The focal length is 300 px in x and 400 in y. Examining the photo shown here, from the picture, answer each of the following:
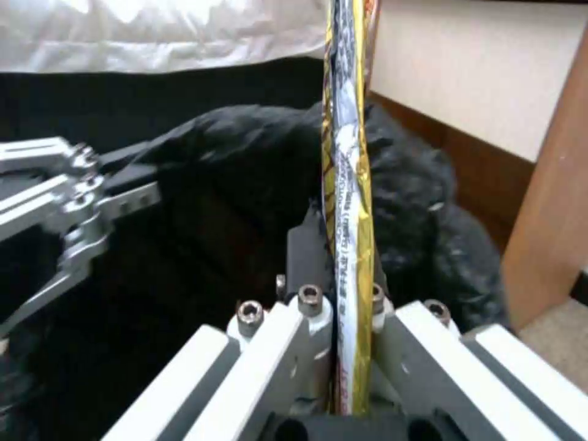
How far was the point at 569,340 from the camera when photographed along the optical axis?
22.12 inches

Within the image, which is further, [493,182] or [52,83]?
[493,182]

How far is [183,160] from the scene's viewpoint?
0.174 m

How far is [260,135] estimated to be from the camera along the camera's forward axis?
169mm

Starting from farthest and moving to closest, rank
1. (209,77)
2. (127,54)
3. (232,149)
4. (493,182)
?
(493,182), (209,77), (127,54), (232,149)

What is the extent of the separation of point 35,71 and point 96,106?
9.2 centimetres

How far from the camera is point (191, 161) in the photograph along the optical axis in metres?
0.174

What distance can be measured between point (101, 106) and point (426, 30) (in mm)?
601

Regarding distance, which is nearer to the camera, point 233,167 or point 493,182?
point 233,167

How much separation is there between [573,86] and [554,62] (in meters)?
0.031

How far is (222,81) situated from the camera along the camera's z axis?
24.48 inches

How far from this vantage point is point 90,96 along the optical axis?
0.529 meters

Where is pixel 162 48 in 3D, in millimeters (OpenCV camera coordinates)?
(-231, -228, 513)

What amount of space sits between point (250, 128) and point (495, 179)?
0.784 meters

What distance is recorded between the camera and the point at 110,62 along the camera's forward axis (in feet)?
1.622

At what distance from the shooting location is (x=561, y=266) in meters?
0.559

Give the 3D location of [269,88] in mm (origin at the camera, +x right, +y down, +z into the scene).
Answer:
(-58, -230, 675)
